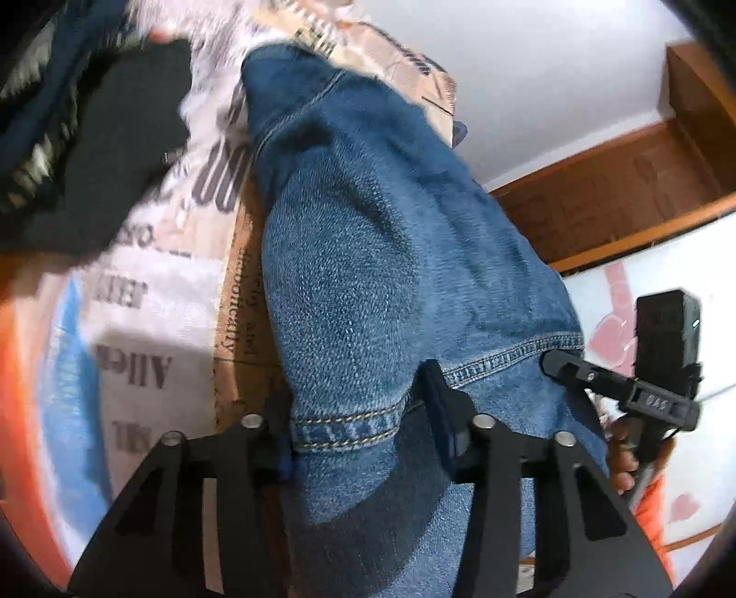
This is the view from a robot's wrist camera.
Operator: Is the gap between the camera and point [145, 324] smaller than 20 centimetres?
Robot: yep
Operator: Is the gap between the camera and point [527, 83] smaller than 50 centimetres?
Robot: nope
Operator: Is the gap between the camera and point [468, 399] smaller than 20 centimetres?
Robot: yep
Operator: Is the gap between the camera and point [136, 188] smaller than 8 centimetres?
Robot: nope
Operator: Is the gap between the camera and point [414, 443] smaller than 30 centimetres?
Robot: yep
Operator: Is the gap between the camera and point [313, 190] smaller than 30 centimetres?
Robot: yep
